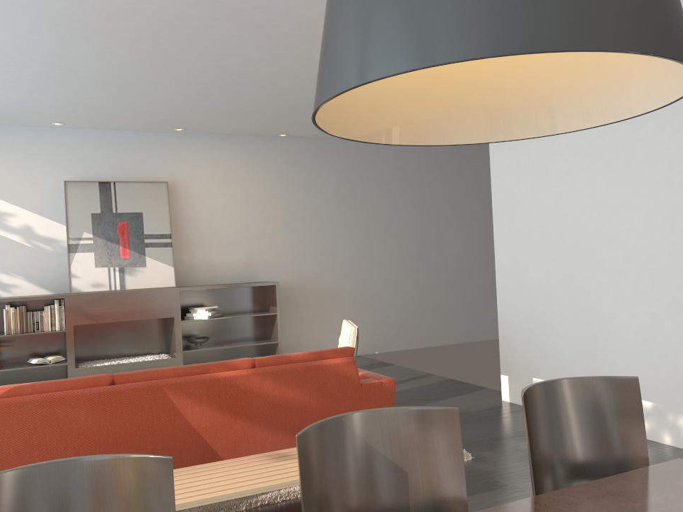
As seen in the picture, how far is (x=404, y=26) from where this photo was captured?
0.77 m

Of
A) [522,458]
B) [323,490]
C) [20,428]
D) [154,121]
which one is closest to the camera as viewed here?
[323,490]

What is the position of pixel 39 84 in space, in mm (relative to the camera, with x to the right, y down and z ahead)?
(-2785, -1582, 5826)

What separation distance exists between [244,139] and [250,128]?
512 mm

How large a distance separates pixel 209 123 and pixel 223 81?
1.80 meters

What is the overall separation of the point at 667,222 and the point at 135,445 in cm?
367

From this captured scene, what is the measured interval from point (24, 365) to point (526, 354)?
530cm

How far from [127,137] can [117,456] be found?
7.12 metres

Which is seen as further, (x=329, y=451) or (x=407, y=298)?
(x=407, y=298)

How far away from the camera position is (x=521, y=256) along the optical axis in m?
5.65

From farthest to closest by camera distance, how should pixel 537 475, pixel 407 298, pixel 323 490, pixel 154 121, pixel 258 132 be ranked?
1. pixel 407 298
2. pixel 258 132
3. pixel 154 121
4. pixel 537 475
5. pixel 323 490

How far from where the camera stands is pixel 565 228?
5.17 metres

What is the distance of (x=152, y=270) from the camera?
303 inches

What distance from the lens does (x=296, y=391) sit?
12.0 ft

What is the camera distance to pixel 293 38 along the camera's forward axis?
16.3 ft

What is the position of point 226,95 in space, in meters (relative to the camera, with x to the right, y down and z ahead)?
(-1.18, -1.65, 6.50)

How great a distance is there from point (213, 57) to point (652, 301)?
392cm

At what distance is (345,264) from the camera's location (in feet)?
30.1

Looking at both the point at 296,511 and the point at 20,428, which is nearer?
the point at 20,428

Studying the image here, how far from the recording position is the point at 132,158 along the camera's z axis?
26.1 ft

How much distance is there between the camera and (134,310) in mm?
7254

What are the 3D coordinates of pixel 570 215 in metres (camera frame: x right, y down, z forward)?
(1.85, -0.33, 5.11)

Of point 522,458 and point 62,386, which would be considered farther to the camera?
point 522,458
